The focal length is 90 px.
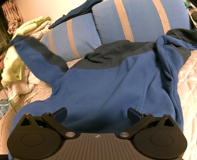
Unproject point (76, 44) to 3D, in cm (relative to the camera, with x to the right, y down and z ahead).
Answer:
(-14.7, -29.4, 58.7)

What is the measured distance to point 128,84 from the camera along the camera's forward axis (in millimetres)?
211

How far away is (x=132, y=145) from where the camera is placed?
45 mm

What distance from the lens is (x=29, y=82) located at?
26.05 inches

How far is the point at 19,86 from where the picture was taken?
0.558m

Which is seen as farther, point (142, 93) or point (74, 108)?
point (74, 108)

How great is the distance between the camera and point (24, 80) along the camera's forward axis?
0.606 m

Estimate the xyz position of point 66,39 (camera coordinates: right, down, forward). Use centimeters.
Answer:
(-23.0, -34.9, 59.3)

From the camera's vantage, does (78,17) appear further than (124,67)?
Yes

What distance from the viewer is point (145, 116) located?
0.271ft

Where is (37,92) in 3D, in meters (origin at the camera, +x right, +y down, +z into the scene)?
(-0.415, 0.043, 0.529)

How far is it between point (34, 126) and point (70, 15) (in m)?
0.745

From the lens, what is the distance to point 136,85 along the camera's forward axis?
0.701ft

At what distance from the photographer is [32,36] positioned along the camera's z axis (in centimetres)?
65.3

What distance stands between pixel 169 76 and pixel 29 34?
1.154m

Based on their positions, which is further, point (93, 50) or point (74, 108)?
point (93, 50)

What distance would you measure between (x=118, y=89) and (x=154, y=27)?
1.374ft

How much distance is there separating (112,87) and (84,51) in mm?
434

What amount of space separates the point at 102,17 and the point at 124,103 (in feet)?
1.687

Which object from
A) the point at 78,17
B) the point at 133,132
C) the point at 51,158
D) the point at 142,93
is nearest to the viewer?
the point at 51,158

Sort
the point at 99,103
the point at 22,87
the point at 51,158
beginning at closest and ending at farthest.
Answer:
the point at 51,158
the point at 99,103
the point at 22,87

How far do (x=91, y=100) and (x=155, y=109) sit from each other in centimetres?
17.0

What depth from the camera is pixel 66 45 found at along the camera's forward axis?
61.6cm
